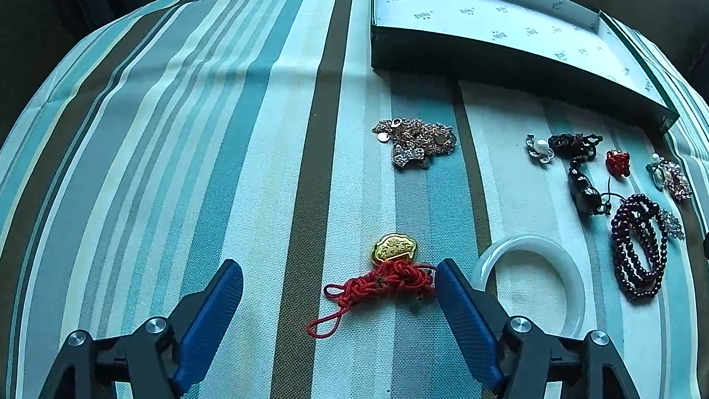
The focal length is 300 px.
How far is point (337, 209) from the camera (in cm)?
14.7
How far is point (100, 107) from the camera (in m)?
0.20
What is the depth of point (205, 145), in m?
0.17
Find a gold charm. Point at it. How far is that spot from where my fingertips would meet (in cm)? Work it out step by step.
Where the fingertips would meet: at (339, 265), depth ~ 13.1 cm
Gold charm: at (395, 245), depth ~ 13.1 cm
Ahead = object depth - fingertip depth = 13.1 - 13.1 = 0.0 cm
Right of the fingertips ~ 2.5 cm
Down from the fingertips ~ -0.9 cm
Distance = sqrt(ahead**2 + right**2 + down**2) = sqrt(0.0**2 + 2.5**2 + (-0.9)**2) = 2.7 cm
